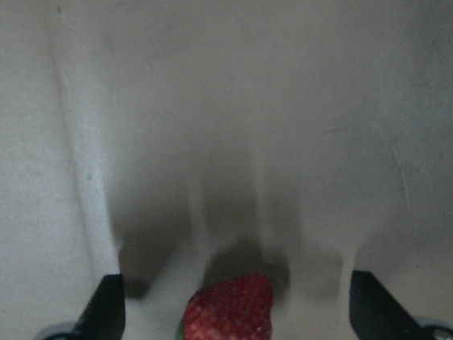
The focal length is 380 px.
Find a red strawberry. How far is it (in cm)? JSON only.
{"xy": [231, 310], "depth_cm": 12.0}
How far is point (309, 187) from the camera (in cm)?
13.4
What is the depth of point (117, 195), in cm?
13.5
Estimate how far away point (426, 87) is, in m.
0.126
